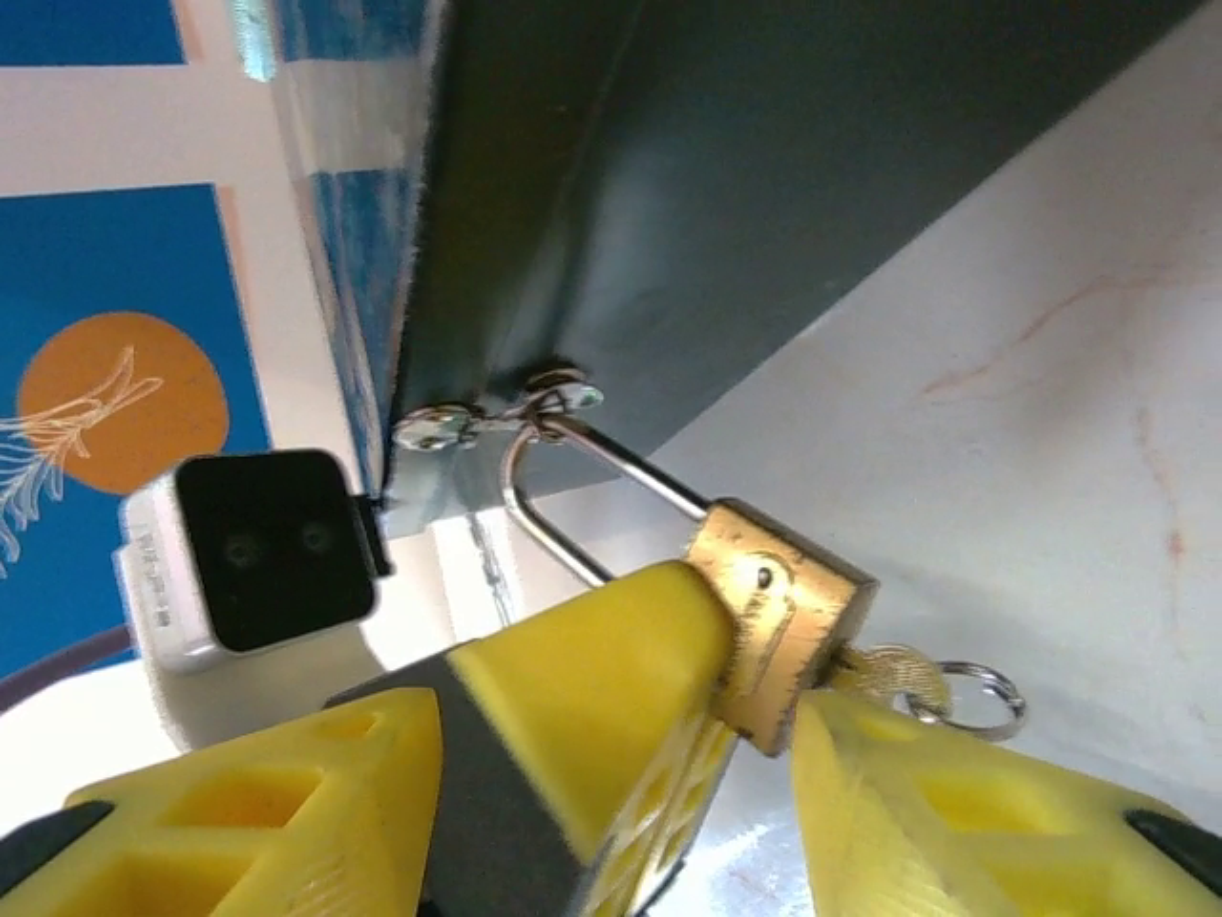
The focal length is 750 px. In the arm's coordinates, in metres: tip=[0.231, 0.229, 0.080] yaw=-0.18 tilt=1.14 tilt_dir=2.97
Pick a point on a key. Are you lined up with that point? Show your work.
Key: pixel (888, 673)
Going straight down, the gripper lands at: (824, 654)
Error right in the picture ≈ 0.006 m
Error up in the picture ≈ -0.001 m
Picture right, in the arm's axes = (cos(yaw), sin(yaw)) = (cos(-0.18), sin(-0.18)) = (0.984, -0.179)
Picture up, in the arm's axes = (-sin(yaw), cos(yaw)) = (0.179, 0.984)
Move = error right * picture right + error up * picture up = 0.006 * (0.984, -0.179) + (-0.001) * (0.179, 0.984) = (0.006, -0.002) m
Target = tip + move = (0.231, 0.229) + (0.006, -0.002) = (0.237, 0.227) m
Distance to move = sqrt(0.006^2 + (-0.002)^2) = 0.006 m
Lined up (within 0.02 m)? 0.006 < 0.02, so yes
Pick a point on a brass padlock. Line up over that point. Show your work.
Brass padlock: pixel (789, 608)
Going straight down, the gripper lands at: (824, 654)
Error right in the picture ≈ -0.004 m
Error up in the picture ≈ 0.006 m
Picture right, in the arm's axes = (cos(yaw), sin(yaw)) = (cos(-0.18), sin(-0.18)) = (0.984, -0.179)
Picture up, in the arm's axes = (-sin(yaw), cos(yaw)) = (0.179, 0.984)
Move = error right * picture right + error up * picture up = -0.004 * (0.984, -0.179) + 0.006 * (0.179, 0.984) = (-0.003, 0.007) m
Target = tip + move = (0.231, 0.229) + (-0.003, 0.007) = (0.228, 0.236) m
Distance to move = sqrt((-0.003)^2 + 0.007^2) = 0.008 m
Lined up to begin with (within 0.02 m)? 0.008 < 0.02, so yes
